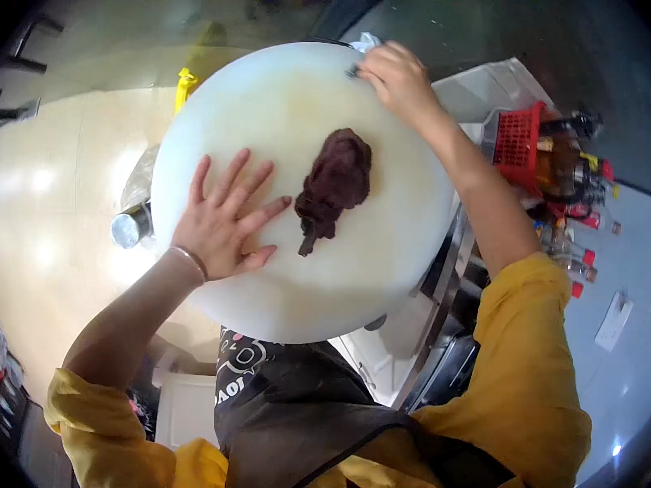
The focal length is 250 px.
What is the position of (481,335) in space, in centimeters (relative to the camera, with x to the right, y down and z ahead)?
(16.6, 9.7, 21.6)

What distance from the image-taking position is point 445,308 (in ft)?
1.684

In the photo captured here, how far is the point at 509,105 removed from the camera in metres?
0.352

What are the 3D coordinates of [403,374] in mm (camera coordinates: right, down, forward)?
(227, 383, 640)

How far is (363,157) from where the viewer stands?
10.10 inches

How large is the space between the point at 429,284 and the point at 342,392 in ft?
1.257

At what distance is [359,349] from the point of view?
884 millimetres

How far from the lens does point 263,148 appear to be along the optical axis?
0.255m

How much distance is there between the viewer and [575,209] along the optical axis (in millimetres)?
394

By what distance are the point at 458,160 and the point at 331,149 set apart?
137 mm

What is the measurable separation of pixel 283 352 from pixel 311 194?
0.349 meters

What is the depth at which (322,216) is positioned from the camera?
27.6cm

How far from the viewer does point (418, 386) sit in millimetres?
579

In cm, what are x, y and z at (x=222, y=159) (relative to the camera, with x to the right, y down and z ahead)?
(-11.2, -9.1, 24.5)

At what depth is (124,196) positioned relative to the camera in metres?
0.348
